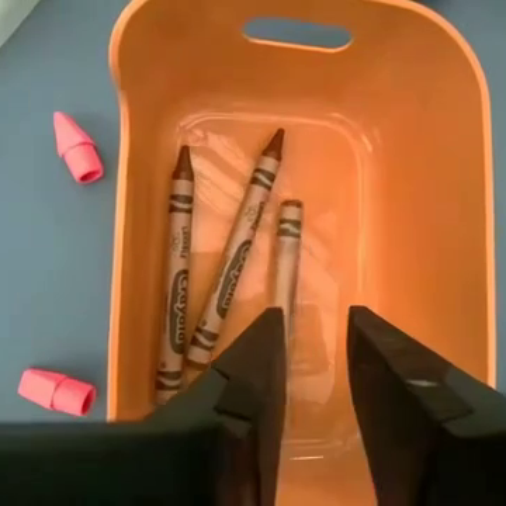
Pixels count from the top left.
The distance separating the orange tray located at (446, 211) from the fingertips is 0.061 m.
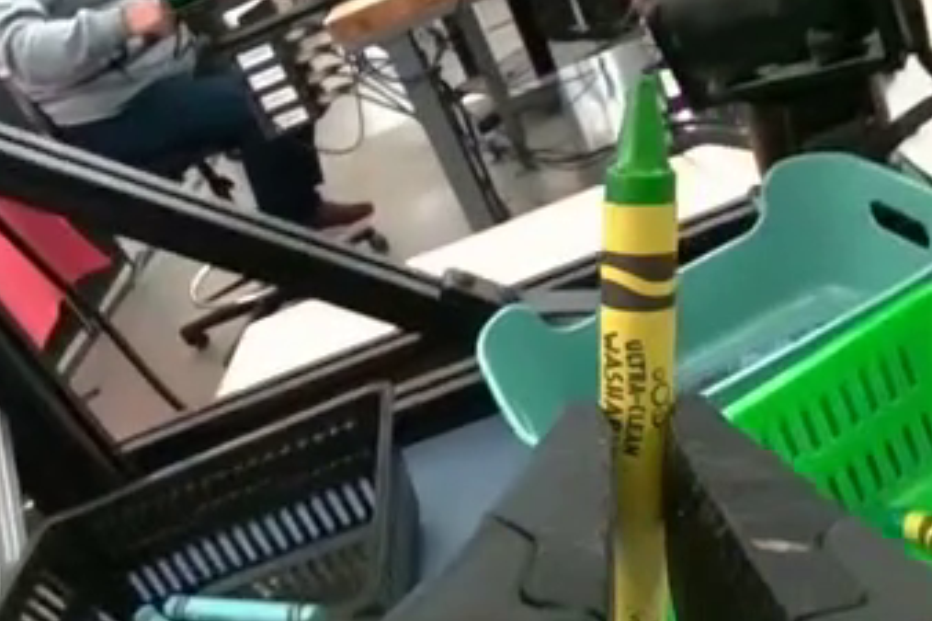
The distance separating the yellow crayon located at (635, 401) from the fingertips is 0.014 m.
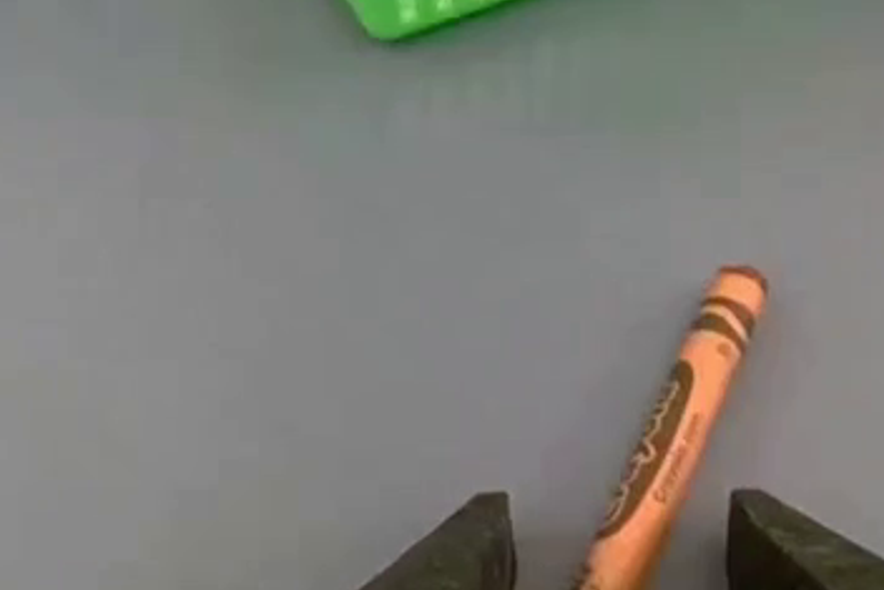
The distance separating the orange crayon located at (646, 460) from the fingertips is 0.012 m.
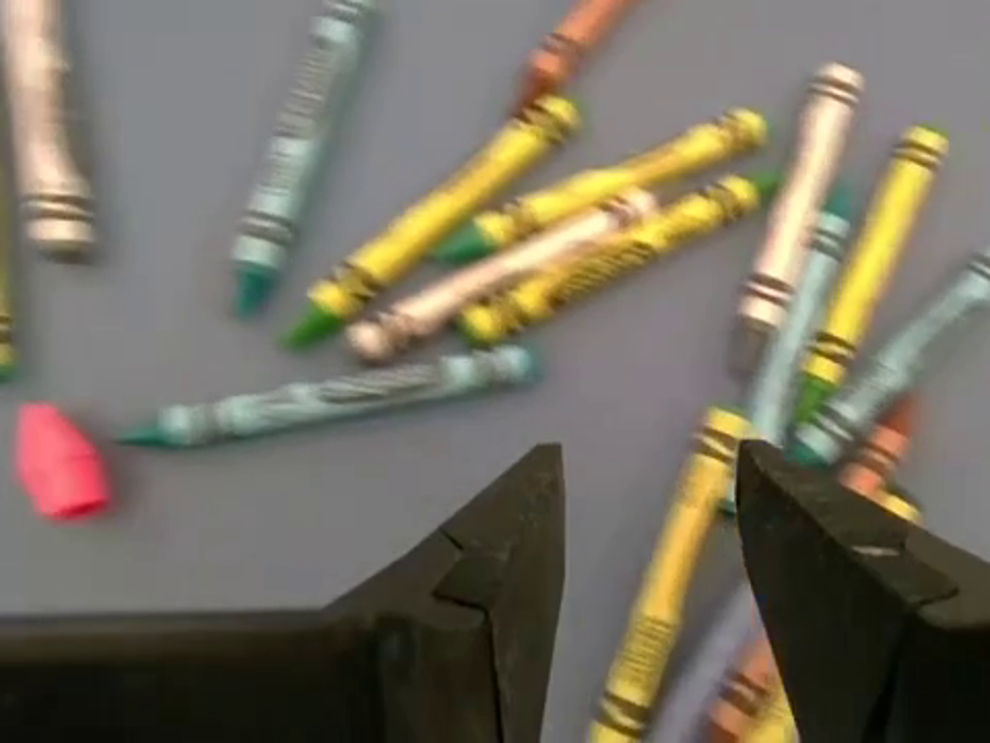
The distance separating the pink stub from the fingertips is 0.120 m.
